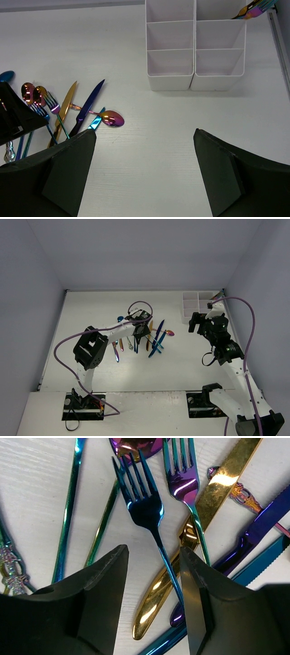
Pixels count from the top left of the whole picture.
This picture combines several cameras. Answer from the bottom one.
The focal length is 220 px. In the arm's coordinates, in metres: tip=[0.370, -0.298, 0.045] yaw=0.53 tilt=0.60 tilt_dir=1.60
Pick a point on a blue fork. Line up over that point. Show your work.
Blue fork: pixel (144, 505)
Where the gripper would land: (146, 538)
Error right in the picture ≈ -0.004 m
Error up in the picture ≈ 0.028 m
Picture right, in the arm's axes = (cos(yaw), sin(yaw)) = (cos(0.53), sin(0.53)) = (0.863, 0.506)
Picture up, in the arm's axes = (-sin(yaw), cos(yaw)) = (-0.506, 0.863)
Move = error right × picture right + error up × picture up = -0.004 × (0.863, 0.506) + 0.028 × (-0.506, 0.863) = (-0.018, 0.022) m
Target = tip + move = (0.370, -0.298) + (-0.018, 0.022) = (0.352, -0.276) m
Length of the move = √((-0.018)² + 0.022²) = 0.028 m
Already lined up (within 0.02 m)? 0.028 ≥ 0.02, so no
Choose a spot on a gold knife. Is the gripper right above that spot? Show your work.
Gold knife: pixel (223, 490)
Where the gripper would land: (146, 538)
Error right in the picture ≈ 0.057 m
Error up in the picture ≈ 0.034 m
Picture right, in the arm's axes = (cos(yaw), sin(yaw)) = (cos(0.53), sin(0.53)) = (0.863, 0.506)
Picture up, in the arm's axes = (-sin(yaw), cos(yaw)) = (-0.506, 0.863)
Move = error right × picture right + error up × picture up = 0.057 × (0.863, 0.506) + 0.034 × (-0.506, 0.863) = (0.032, 0.058) m
Target = tip + move = (0.370, -0.298) + (0.032, 0.058) = (0.402, -0.240) m
Length of the move = √(0.032² + 0.058²) = 0.066 m
Lined up (within 0.02 m)? 0.066 ≥ 0.02, so no
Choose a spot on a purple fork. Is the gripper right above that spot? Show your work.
Purple fork: pixel (181, 481)
Where the gripper would land: (146, 538)
Error right in the picture ≈ 0.024 m
Error up in the picture ≈ 0.041 m
Picture right, in the arm's axes = (cos(yaw), sin(yaw)) = (cos(0.53), sin(0.53)) = (0.863, 0.506)
Picture up, in the arm's axes = (-sin(yaw), cos(yaw)) = (-0.506, 0.863)
Move = error right × picture right + error up × picture up = 0.024 × (0.863, 0.506) + 0.041 × (-0.506, 0.863) = (0.000, 0.048) m
Target = tip + move = (0.370, -0.298) + (0.000, 0.048) = (0.370, -0.250) m
Length of the move = √(0.000² + 0.048²) = 0.048 m
Lined up (within 0.02 m)? 0.048 ≥ 0.02, so no
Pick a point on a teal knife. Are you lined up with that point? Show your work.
Teal knife: pixel (255, 561)
Where the gripper would land: (146, 538)
Error right in the picture ≈ 0.099 m
Error up in the picture ≈ -0.035 m
Picture right, in the arm's axes = (cos(yaw), sin(yaw)) = (cos(0.53), sin(0.53)) = (0.863, 0.506)
Picture up, in the arm's axes = (-sin(yaw), cos(yaw)) = (-0.506, 0.863)
Move = error right × picture right + error up × picture up = 0.099 × (0.863, 0.506) + (-0.035) × (-0.506, 0.863) = (0.103, 0.020) m
Target = tip + move = (0.370, -0.298) + (0.103, 0.020) = (0.473, -0.278) m
Length of the move = √(0.103² + 0.020²) = 0.105 m
Lined up (within 0.02 m)? 0.105 ≥ 0.02, so no
